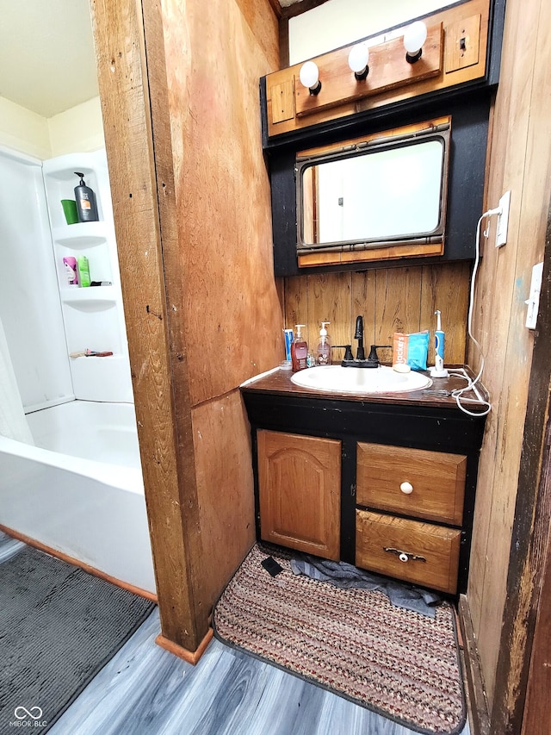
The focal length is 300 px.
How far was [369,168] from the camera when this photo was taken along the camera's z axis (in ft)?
4.44

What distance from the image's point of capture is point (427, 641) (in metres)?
1.05

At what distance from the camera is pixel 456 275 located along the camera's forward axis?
1.36 meters

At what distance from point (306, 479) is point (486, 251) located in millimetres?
1109

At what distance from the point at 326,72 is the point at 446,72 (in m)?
0.44

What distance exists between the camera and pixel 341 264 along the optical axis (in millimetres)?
1412

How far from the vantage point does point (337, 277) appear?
156cm

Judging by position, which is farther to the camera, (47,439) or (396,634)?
(47,439)

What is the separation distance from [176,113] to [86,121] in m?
1.70

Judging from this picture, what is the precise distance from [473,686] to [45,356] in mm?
2691

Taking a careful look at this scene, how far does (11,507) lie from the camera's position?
158 cm

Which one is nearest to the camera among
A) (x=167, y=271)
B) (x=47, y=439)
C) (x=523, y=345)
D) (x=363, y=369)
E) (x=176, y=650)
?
(x=523, y=345)

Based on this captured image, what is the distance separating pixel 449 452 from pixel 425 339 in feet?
1.75

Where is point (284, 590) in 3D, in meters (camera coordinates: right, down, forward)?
(0.04, 0.93, 1.27)

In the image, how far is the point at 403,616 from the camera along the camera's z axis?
1145mm

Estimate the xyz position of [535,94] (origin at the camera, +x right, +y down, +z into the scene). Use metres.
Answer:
(0.59, -0.61, 0.69)

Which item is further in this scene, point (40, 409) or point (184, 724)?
point (40, 409)

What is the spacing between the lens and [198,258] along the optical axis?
3.24ft

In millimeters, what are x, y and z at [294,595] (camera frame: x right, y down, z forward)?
(79, 933, 1247)

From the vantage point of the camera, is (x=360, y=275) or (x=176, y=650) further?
(x=360, y=275)

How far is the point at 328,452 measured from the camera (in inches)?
48.4

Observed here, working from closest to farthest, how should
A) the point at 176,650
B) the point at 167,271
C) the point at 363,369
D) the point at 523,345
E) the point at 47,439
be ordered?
1. the point at 523,345
2. the point at 167,271
3. the point at 176,650
4. the point at 363,369
5. the point at 47,439

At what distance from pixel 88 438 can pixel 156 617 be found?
56.7 inches
